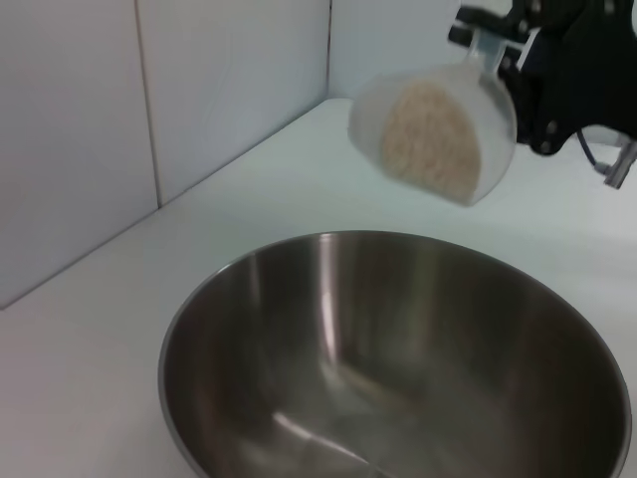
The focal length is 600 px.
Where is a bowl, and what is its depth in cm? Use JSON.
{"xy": [398, 349], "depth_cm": 41.1}
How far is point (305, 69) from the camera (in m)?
0.816
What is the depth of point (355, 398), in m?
0.389
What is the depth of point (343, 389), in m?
0.394
